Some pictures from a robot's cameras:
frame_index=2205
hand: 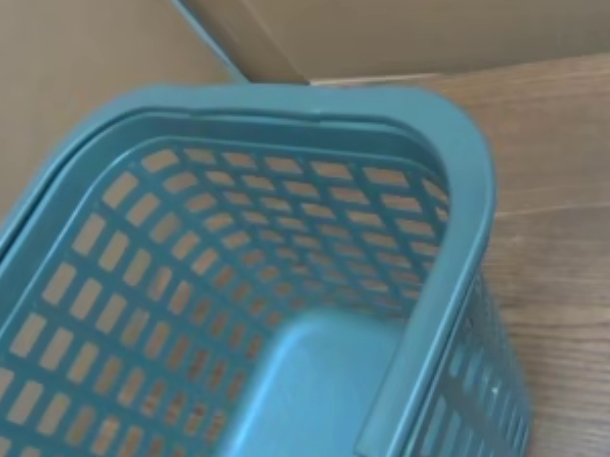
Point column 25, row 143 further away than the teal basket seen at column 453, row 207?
Yes.
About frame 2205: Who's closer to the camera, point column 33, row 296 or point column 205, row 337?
point column 33, row 296
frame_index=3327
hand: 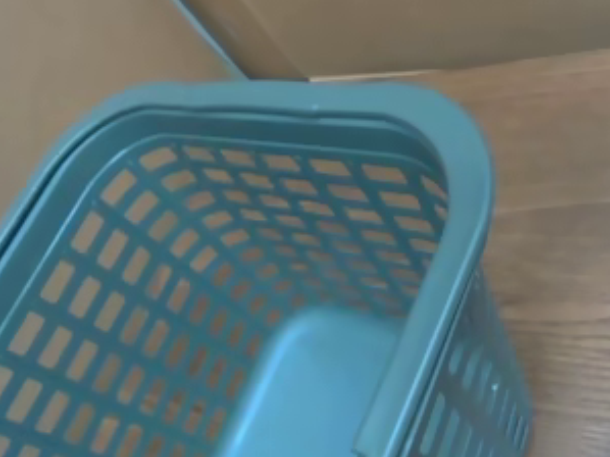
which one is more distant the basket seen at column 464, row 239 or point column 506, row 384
point column 506, row 384
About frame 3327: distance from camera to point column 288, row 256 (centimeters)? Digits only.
50.5
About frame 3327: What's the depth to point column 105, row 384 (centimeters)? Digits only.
46.2
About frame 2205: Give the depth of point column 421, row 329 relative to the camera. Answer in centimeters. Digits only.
23.3
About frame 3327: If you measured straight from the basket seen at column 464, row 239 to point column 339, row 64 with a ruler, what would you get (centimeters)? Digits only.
59.1
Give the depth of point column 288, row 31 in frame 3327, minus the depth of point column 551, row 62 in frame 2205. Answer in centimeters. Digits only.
15.6
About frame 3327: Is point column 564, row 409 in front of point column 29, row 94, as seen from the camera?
Yes.
